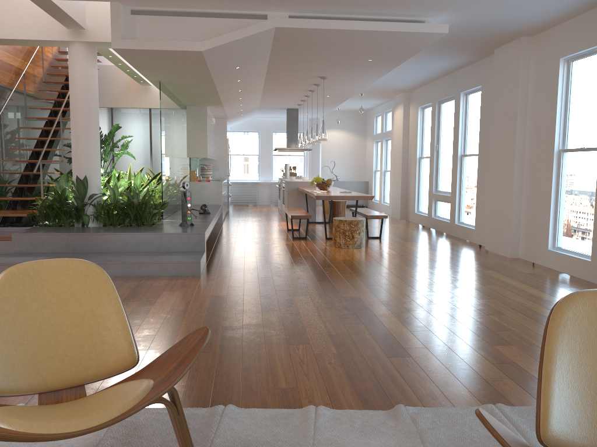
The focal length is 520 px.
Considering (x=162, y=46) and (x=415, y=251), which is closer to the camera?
(x=162, y=46)

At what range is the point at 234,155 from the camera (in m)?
15.2

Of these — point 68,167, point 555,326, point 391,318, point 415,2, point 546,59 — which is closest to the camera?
point 555,326

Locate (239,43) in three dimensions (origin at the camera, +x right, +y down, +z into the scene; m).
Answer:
(-0.62, -1.88, 5.40)

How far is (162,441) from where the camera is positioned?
2109 millimetres

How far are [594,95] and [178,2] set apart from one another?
4285mm

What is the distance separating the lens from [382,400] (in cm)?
250

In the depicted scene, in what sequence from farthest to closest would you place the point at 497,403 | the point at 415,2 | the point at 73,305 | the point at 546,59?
the point at 546,59 → the point at 415,2 → the point at 497,403 → the point at 73,305

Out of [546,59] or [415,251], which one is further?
[415,251]

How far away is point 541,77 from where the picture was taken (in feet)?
19.8

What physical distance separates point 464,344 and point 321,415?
4.54 feet

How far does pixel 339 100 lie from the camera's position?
10904 mm

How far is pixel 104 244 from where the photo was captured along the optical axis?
5773 mm

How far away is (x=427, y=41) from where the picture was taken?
5736 mm

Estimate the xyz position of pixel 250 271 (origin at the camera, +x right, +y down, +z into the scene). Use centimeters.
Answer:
(-51, 52, 555)

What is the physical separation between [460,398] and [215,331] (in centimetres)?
169

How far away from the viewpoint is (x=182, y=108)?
9424 millimetres

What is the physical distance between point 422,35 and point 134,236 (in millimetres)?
3825

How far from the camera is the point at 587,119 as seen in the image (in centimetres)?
540

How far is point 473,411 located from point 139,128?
946 centimetres

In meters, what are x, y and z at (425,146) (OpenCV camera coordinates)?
(2.53, -1.53, 10.31)

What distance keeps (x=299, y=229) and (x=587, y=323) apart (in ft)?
24.9

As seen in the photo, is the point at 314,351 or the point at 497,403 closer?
the point at 497,403
